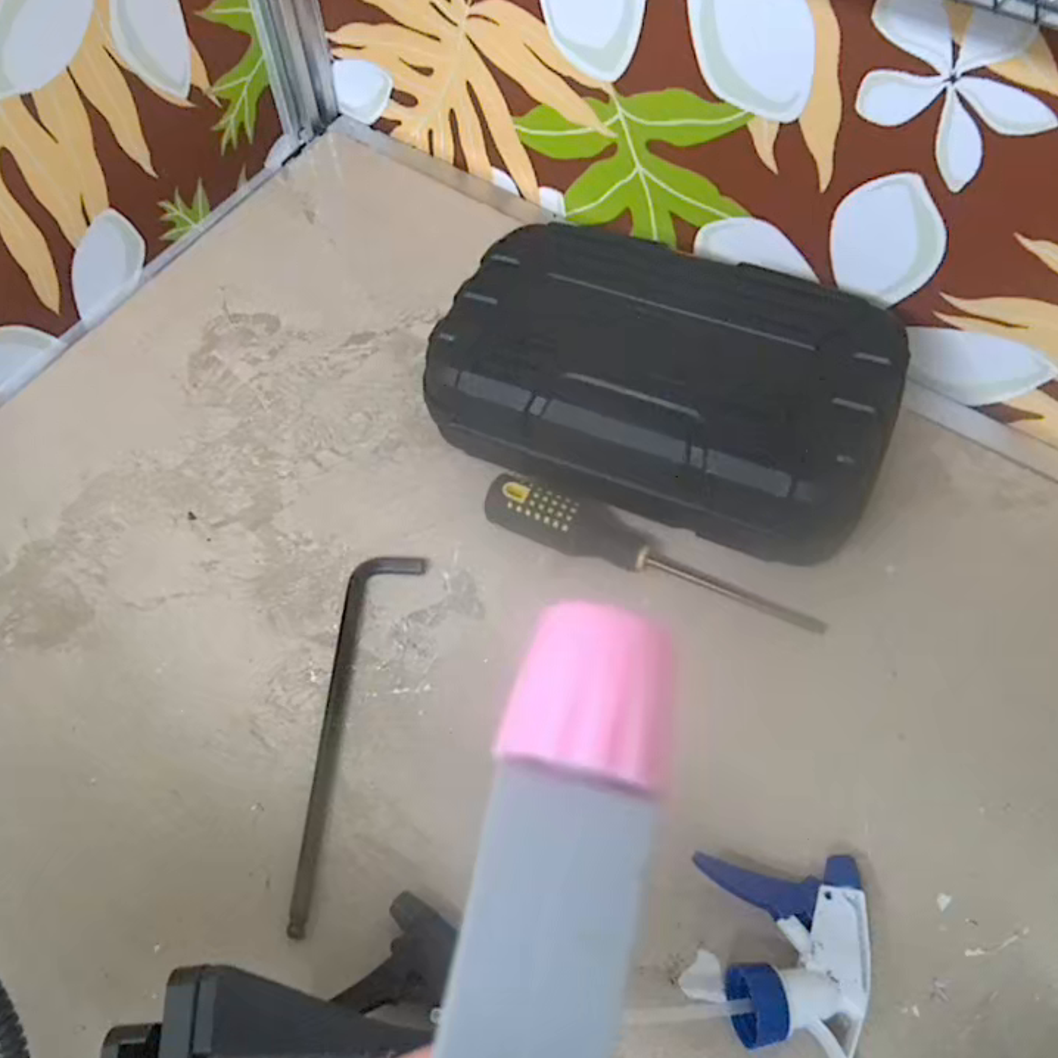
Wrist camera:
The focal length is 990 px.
Whats the length of the black case at (687, 386)
I need it in centimeters. Tell me briefly.
The longest side of the black case at (687, 386) is approximately 24.2 cm.
how wide the black case at (687, 386) is? I need it in centimeters. Tell me briefly.
The black case at (687, 386) is approximately 14.1 cm in width.
depth from camera for the black case at (687, 386)
I need it in centimeters. Tell me briefly.
Measured from the camera, the black case at (687, 386) is 51.8 cm away.
